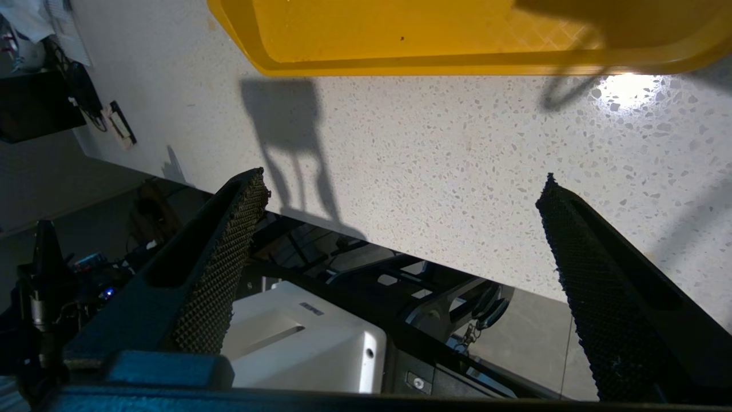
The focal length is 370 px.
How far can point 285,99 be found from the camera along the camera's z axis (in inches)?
15.37

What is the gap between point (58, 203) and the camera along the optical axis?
1.706 meters

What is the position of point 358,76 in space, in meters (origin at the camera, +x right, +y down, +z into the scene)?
(-0.009, -0.114, 0.315)

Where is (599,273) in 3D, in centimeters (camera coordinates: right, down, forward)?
(5.4, 1.5, 8.7)

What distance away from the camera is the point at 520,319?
139.1 centimetres

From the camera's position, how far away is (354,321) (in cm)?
43.9

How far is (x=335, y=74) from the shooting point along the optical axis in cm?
31.2

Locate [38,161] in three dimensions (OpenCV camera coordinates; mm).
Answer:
(-1450, -219, 1618)

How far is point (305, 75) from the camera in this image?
33.6cm

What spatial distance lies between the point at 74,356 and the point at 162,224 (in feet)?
3.603

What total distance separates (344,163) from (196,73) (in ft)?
0.868

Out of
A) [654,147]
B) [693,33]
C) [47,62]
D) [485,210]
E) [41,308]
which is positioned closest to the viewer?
[693,33]

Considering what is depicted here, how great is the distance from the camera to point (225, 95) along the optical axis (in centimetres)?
46.3

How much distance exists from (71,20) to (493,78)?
0.806 metres

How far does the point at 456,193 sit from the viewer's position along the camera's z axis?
0.306 meters

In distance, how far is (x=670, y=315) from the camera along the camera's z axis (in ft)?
0.235

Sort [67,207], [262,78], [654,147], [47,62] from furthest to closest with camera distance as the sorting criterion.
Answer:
[67,207] → [47,62] → [262,78] → [654,147]

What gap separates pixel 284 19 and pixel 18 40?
2.552ft

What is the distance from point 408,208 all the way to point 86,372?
0.984 feet

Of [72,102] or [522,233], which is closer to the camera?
[522,233]

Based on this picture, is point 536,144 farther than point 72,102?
No

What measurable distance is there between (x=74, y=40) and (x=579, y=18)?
0.871 metres

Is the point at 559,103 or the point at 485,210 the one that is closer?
the point at 559,103
